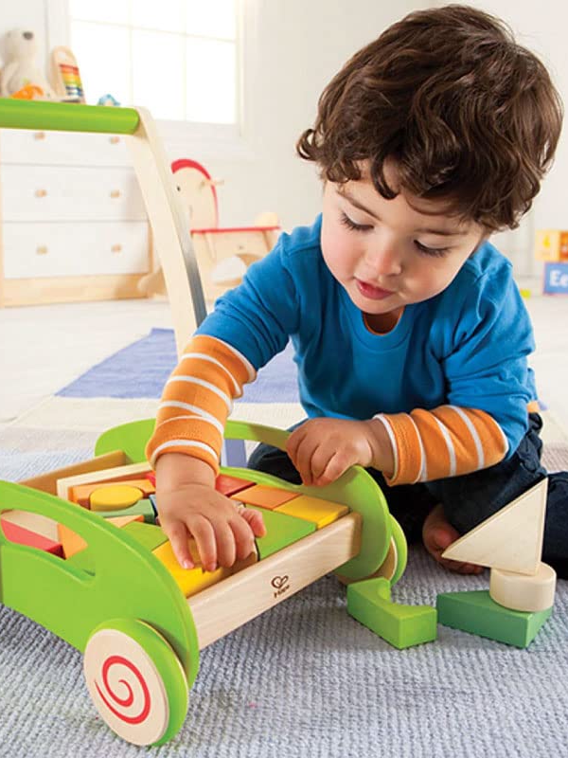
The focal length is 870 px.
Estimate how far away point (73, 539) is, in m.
0.599
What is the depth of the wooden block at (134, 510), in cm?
63.8
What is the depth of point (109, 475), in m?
0.708
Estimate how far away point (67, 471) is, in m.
0.744
